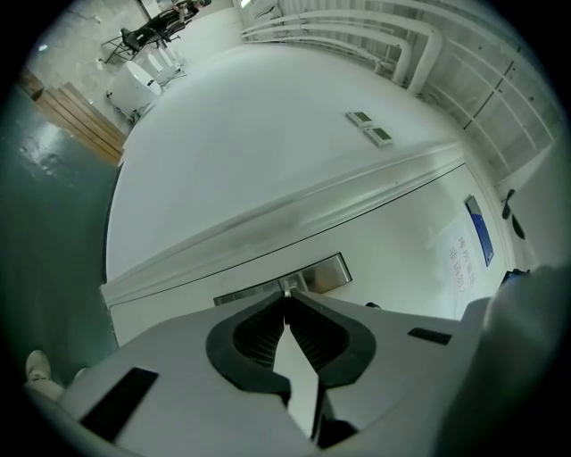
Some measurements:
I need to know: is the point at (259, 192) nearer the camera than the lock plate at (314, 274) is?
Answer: No
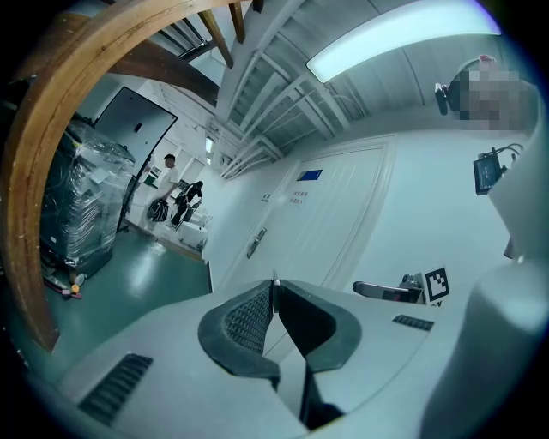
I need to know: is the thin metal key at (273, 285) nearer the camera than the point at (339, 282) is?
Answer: Yes
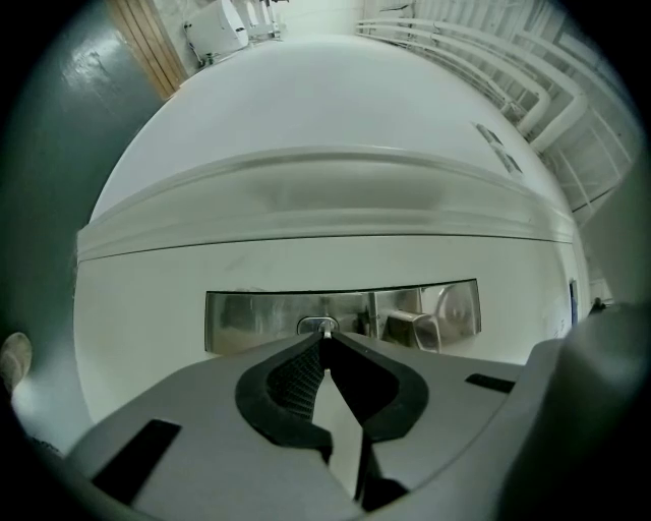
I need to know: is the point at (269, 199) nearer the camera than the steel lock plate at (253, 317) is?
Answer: No
